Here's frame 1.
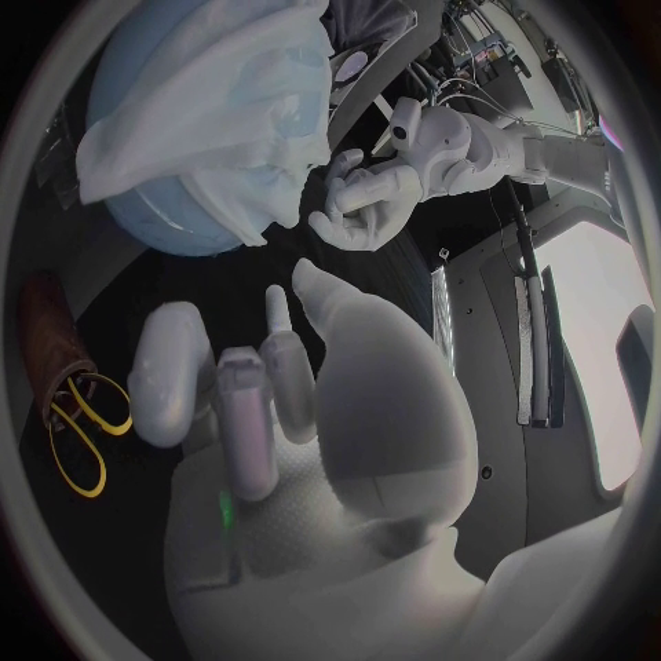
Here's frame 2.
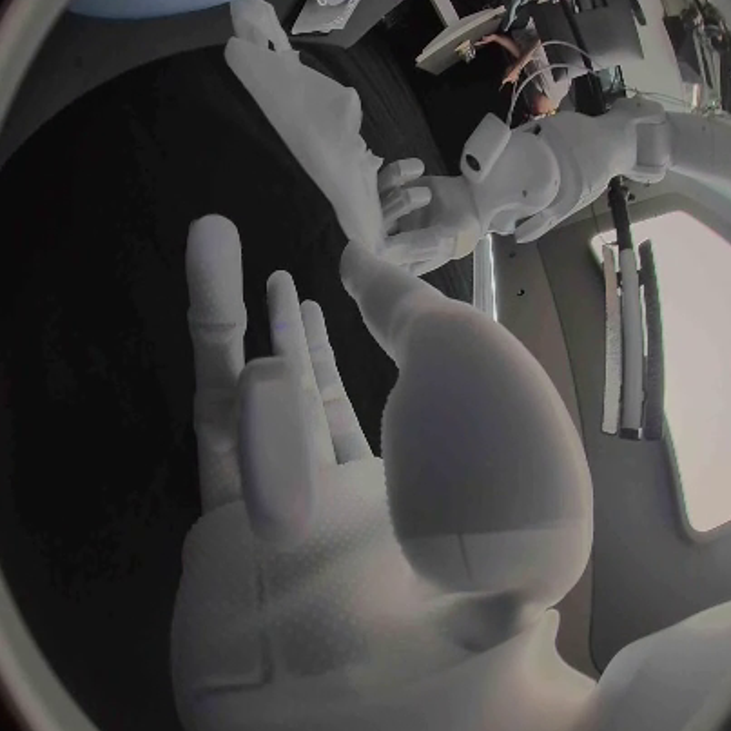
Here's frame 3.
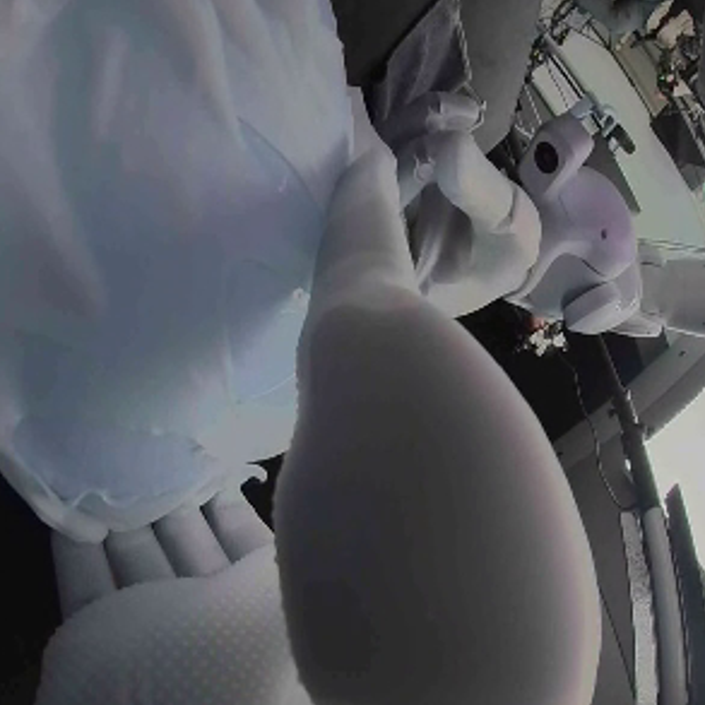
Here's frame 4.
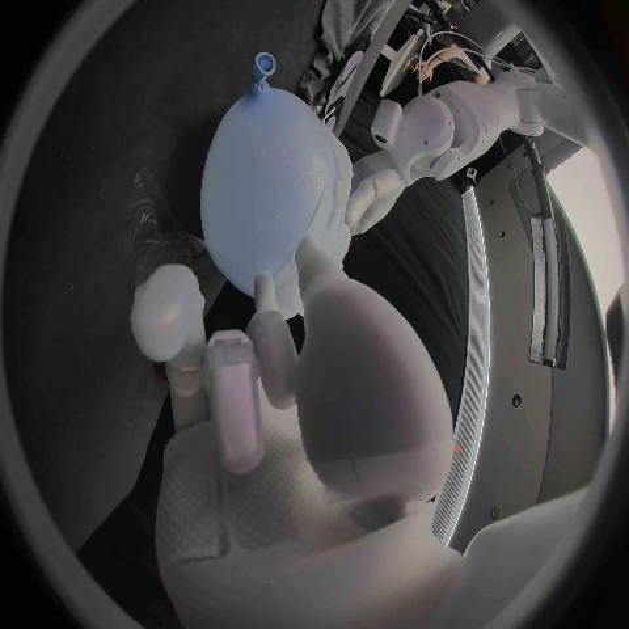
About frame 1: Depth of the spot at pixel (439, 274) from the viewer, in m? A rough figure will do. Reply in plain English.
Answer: The depth is 2.4 m.
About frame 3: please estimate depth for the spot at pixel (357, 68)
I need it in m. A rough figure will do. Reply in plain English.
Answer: 0.2 m or so.
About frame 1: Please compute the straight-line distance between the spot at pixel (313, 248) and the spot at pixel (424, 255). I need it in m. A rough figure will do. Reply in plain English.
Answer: ~2.4 m
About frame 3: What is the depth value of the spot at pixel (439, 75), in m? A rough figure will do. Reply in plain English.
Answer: Its depth is about 0.3 m.
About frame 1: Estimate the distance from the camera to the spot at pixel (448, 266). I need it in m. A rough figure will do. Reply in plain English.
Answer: Estimated at 2.4 m.
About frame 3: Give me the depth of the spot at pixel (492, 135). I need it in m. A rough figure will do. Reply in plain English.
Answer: 0.5 m from the camera.
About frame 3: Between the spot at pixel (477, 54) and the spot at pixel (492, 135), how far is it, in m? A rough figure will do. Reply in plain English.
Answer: About 0.3 m.
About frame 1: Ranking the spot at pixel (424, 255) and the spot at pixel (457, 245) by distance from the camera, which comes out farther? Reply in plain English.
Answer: The spot at pixel (424, 255) is further.
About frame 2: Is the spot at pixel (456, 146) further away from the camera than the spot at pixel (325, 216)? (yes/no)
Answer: yes
